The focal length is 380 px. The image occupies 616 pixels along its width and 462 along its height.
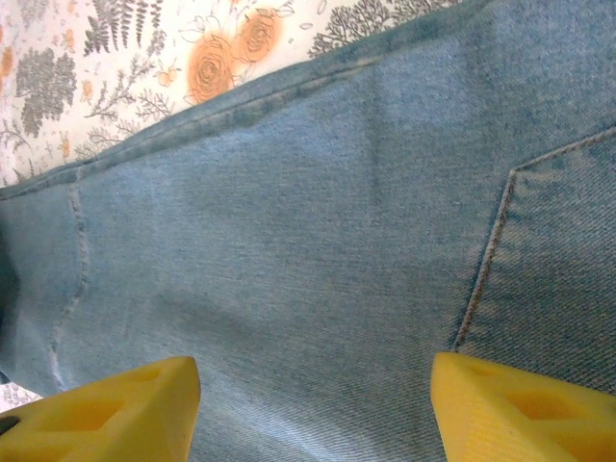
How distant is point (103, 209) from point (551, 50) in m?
0.289

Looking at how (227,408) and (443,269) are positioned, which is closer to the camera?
(443,269)

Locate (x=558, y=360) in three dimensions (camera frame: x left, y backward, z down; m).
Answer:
(-0.076, -0.114, 0.040)

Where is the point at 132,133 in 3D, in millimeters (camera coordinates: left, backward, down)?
(138, -289, -75)

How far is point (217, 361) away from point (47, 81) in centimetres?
34.4

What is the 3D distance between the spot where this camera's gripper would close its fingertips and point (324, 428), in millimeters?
68

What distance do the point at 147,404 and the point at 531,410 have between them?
0.072 m

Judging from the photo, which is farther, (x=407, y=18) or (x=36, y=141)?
(x=36, y=141)

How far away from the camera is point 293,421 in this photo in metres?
0.156

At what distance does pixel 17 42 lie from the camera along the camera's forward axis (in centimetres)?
39.4

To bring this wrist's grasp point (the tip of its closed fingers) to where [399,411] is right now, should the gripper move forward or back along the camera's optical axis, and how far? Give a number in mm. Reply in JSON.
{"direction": "forward", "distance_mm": 40}

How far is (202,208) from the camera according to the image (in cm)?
22.2

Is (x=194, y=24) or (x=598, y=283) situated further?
(x=194, y=24)

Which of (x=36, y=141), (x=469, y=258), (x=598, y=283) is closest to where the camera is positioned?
(x=598, y=283)

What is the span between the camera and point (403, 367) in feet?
0.457

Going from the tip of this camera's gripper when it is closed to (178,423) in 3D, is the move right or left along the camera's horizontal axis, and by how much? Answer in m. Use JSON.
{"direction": "left", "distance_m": 0.030}

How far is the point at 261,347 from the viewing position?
0.180 m

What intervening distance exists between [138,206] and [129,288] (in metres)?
0.058

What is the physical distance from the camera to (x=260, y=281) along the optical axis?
0.632 ft

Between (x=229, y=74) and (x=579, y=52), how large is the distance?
0.591 feet

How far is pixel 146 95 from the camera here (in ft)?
0.908

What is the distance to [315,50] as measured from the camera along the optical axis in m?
0.197

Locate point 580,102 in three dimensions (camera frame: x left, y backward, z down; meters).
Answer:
(-0.088, -0.121, -0.042)

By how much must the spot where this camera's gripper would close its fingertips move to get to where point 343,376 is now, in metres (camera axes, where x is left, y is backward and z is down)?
(-0.012, -0.057, 0.023)

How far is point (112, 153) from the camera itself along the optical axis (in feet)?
0.936

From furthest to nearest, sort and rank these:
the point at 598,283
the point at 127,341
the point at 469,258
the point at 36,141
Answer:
the point at 36,141 → the point at 127,341 → the point at 469,258 → the point at 598,283
